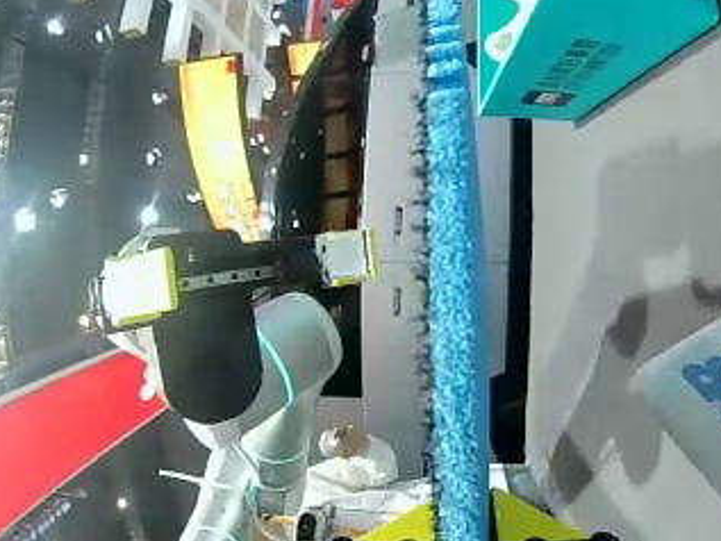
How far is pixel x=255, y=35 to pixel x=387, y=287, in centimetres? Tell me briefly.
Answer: From pixel x=255, y=35 to pixel x=387, y=287 it is 564.7 centimetres.
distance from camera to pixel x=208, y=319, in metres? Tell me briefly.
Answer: The z-distance from the camera to pixel x=208, y=319 is 0.267 metres.
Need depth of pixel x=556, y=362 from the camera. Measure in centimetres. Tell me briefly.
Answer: From the viewpoint of this photo, pixel x=556, y=362 is 71.0 centimetres away.
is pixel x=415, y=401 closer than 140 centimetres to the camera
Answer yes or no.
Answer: No.
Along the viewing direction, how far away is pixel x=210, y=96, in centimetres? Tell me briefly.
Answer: In camera coordinates, pixel x=210, y=96 has a depth of 570.8 centimetres.
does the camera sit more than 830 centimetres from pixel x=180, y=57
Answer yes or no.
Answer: No.
